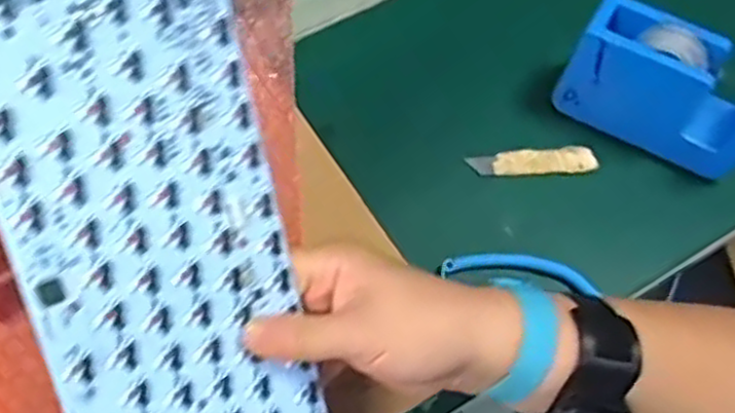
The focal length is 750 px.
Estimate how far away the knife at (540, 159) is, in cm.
53.4
